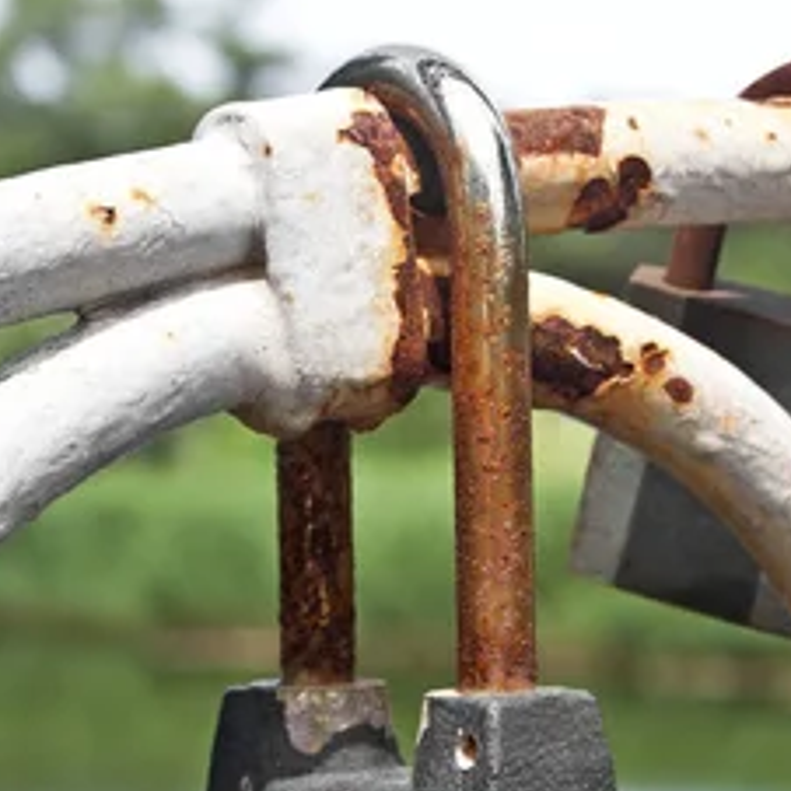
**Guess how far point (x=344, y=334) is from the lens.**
about 31.6in

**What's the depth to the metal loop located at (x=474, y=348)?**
about 31.4in

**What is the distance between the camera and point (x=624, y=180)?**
about 33.5in

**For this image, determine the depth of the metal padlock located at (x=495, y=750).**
about 30.6in

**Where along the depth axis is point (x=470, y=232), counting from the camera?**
about 31.4in

